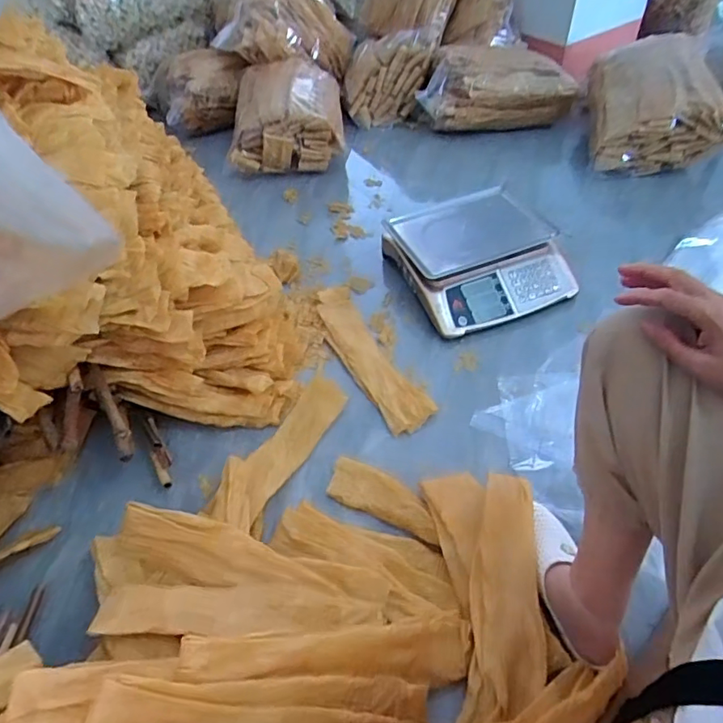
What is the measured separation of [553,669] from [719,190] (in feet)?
4.57

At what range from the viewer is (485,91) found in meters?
1.51

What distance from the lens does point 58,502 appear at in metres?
0.84

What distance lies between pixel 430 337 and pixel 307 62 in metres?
1.11

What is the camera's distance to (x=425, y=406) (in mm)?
943

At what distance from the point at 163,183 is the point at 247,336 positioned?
0.33 metres

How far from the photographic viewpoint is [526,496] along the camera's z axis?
0.75 metres

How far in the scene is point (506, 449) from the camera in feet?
2.94

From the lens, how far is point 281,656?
0.54 meters

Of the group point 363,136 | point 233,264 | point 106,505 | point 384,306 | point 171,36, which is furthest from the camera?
point 171,36

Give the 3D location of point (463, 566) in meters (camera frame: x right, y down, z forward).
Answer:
(0.140, 0.280, 0.716)

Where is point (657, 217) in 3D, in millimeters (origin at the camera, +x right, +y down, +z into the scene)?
(767, -374, 1359)

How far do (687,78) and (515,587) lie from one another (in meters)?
1.28

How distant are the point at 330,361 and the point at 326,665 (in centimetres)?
57.4

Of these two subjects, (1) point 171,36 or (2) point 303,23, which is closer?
(2) point 303,23

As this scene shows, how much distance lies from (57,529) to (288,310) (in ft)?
1.91

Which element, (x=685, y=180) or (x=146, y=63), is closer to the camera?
(x=685, y=180)

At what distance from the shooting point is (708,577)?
450mm

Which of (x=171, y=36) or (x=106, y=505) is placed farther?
(x=171, y=36)

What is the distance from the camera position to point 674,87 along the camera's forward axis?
1.27 m

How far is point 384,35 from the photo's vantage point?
66.92 inches

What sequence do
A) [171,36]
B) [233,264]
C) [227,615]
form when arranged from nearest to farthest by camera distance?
[227,615] < [233,264] < [171,36]

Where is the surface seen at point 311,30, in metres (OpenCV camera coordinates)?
(-0.160, -1.066, 1.687)
